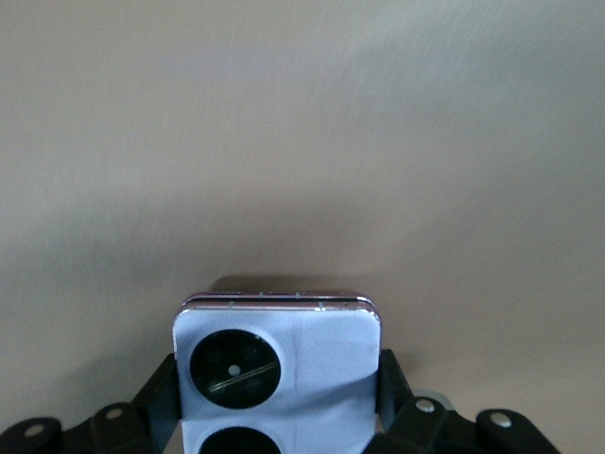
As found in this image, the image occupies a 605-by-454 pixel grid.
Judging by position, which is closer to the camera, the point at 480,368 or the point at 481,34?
the point at 481,34

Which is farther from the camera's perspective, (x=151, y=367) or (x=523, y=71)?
(x=151, y=367)

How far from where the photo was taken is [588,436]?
0.529ft

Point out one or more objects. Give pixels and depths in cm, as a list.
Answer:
- phone (279,365): 12.6 cm

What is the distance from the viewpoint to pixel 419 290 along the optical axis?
14.8 cm

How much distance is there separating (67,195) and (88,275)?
0.107 ft

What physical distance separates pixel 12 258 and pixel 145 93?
0.09 m

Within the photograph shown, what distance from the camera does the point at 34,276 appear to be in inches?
5.76

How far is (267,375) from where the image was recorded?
0.13 metres

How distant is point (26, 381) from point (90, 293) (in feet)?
0.17

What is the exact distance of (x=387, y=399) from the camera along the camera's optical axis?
12.5 cm

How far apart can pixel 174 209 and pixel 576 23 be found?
16.2cm

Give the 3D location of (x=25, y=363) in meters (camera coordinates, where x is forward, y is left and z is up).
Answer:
(0.153, 0.118, -0.057)

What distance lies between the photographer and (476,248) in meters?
0.14

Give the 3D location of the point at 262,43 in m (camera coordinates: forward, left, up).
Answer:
(0.131, 0.015, 0.066)

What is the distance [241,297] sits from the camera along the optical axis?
0.432 ft

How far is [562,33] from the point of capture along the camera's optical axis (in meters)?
0.13
